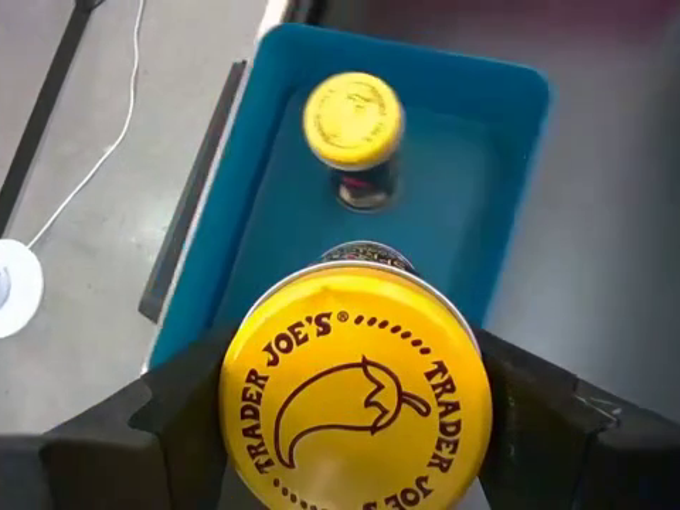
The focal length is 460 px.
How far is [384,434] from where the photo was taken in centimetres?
7.6

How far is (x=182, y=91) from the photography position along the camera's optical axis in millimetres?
1313

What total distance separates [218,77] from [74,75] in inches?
19.25

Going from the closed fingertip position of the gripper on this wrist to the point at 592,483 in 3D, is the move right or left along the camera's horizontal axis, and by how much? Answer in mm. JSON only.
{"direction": "right", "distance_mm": 31}

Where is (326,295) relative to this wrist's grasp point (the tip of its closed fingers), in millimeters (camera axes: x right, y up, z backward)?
(-3, 14, 36)

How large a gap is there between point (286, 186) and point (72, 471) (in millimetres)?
319

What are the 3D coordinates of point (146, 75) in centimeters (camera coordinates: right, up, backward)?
(-58.3, 54.0, -133.8)

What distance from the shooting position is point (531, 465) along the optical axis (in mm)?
73

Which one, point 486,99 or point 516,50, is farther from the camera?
point 516,50

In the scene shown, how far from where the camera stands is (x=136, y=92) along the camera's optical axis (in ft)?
4.38

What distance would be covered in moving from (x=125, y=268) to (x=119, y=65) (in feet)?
2.07

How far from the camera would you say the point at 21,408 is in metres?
1.23

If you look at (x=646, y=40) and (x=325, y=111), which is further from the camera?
(x=646, y=40)

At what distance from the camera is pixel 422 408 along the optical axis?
0.248 ft

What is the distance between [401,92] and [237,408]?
299 millimetres

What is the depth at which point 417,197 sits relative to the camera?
336mm

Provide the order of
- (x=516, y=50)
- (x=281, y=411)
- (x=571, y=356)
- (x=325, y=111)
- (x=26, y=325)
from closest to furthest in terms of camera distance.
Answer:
(x=281, y=411) < (x=325, y=111) < (x=571, y=356) < (x=516, y=50) < (x=26, y=325)

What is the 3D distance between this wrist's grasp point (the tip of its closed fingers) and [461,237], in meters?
0.24

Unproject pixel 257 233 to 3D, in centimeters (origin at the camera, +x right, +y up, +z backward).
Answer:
(-6.4, 1.7, -34.7)

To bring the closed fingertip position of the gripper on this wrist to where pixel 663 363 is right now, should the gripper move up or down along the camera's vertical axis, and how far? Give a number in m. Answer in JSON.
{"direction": "down", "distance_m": 0.048}

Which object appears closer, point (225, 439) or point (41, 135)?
point (225, 439)

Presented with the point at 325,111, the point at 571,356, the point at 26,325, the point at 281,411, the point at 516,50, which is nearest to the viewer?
the point at 281,411

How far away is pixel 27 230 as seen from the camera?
1313 mm

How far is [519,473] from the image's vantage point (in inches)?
3.02

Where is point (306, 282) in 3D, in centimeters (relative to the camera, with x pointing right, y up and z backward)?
(-0.6, -0.5, -7.6)

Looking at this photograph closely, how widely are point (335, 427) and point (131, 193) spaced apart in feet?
4.48

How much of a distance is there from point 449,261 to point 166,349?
200 millimetres
